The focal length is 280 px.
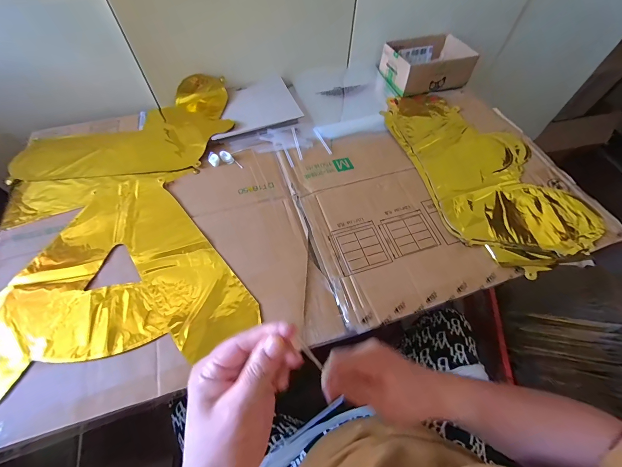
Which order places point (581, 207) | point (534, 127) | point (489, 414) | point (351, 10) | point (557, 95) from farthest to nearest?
point (534, 127) > point (557, 95) > point (351, 10) > point (581, 207) > point (489, 414)

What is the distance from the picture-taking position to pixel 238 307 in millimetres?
392

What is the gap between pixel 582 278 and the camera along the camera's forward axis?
694 millimetres

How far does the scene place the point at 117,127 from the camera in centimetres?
60.0

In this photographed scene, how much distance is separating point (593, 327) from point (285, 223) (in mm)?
694

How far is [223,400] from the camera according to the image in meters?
0.19

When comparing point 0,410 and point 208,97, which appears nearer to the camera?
point 0,410

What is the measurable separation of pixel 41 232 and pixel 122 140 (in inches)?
9.02

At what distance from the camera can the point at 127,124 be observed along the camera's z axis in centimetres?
60.9

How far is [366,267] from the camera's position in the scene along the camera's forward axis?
1.425 feet

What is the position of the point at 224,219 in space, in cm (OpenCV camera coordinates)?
(-14.3, -2.3, 46.6)

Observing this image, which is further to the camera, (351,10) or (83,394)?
(351,10)

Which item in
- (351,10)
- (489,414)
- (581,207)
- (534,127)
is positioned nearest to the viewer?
(489,414)

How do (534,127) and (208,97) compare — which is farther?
(534,127)

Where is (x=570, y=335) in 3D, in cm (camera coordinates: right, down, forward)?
(56.1, 22.1, 60.8)

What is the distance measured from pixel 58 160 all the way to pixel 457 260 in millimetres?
748

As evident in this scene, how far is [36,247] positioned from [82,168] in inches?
6.59

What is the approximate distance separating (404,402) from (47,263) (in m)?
0.52

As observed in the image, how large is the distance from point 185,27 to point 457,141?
641 millimetres

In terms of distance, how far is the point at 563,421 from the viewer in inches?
10.92

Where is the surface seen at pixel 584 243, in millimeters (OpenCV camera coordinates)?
(459, 18, 472)

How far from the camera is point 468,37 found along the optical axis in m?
1.03

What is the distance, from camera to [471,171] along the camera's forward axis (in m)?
0.55
